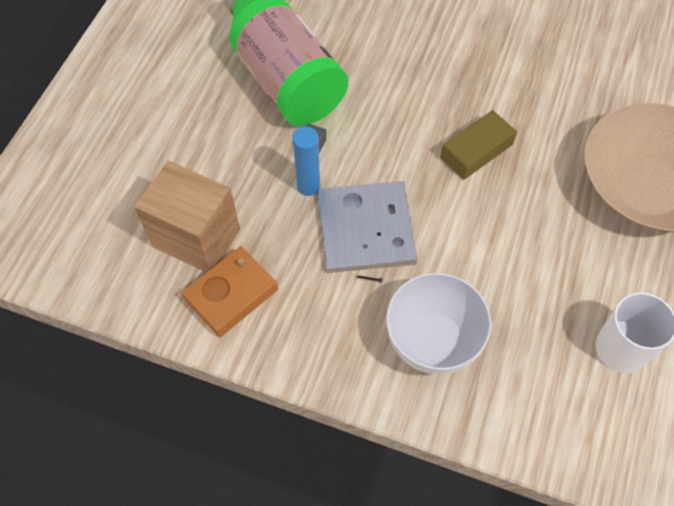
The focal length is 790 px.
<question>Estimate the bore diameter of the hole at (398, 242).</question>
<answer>1 cm</answer>
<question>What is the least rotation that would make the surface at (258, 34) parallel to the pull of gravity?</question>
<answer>58 deg</answer>
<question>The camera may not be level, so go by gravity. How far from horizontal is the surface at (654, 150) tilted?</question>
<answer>37 deg</answer>
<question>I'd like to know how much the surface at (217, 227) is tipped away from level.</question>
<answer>90 deg</answer>
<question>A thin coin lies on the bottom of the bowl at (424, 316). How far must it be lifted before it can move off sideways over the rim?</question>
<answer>4 cm</answer>
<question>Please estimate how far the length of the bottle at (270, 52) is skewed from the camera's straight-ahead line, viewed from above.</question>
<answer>32 deg</answer>
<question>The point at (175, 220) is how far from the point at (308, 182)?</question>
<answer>13 cm</answer>
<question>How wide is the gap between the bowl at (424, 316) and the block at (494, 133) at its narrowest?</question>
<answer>12 cm</answer>
